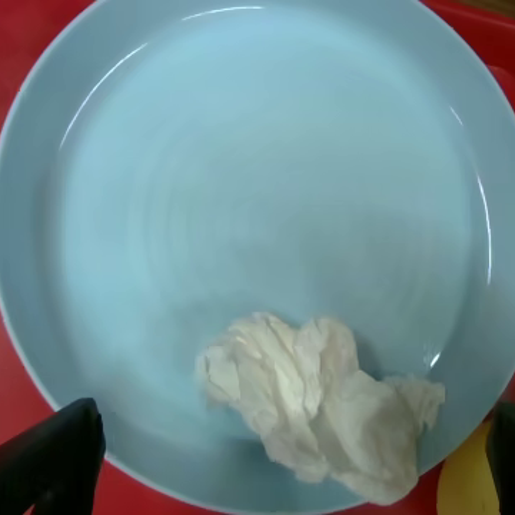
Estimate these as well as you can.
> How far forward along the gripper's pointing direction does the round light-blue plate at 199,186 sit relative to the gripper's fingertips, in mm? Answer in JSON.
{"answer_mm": 86}
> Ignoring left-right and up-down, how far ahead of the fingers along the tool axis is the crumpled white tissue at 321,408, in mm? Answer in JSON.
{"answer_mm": 28}
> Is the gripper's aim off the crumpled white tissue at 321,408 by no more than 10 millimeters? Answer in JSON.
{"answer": false}
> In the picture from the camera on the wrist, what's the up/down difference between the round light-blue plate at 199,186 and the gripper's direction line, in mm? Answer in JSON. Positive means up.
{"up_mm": 23}
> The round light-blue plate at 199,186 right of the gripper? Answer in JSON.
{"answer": false}
